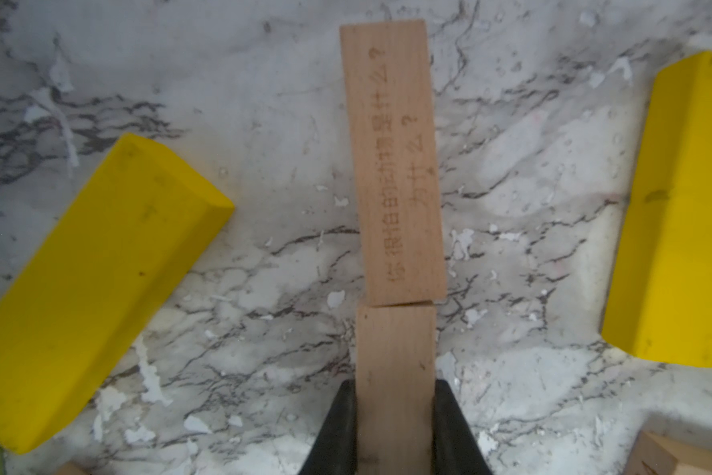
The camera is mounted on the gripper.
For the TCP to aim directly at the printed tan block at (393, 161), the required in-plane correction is 0.1cm right and 7.3cm up.
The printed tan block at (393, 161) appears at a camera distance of 7.3cm.
